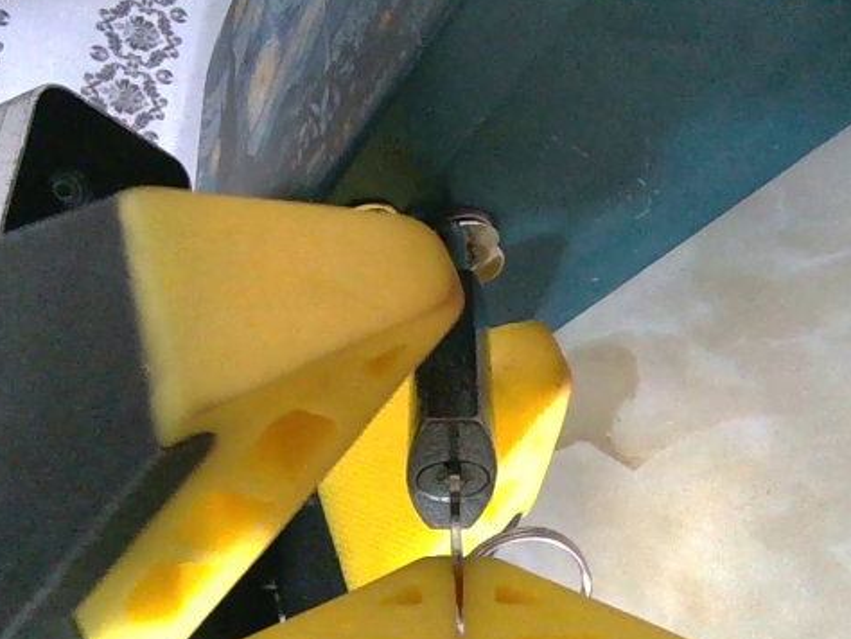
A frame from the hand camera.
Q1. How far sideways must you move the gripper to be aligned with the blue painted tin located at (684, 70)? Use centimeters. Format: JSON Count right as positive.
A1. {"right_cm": 3.3}

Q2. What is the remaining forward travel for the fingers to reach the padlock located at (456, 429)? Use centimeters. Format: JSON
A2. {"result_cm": 1.4}

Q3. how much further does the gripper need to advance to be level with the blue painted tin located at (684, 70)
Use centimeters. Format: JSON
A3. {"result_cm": 3.8}

